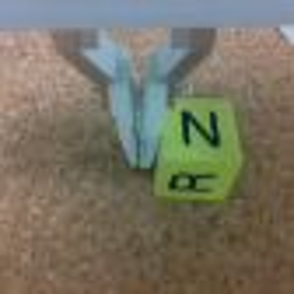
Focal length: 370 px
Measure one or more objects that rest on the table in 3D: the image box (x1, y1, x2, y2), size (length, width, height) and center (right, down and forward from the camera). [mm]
- yellow letter cube: [154, 98, 242, 200], [38, 37, 33], [24, 2, 175] mm

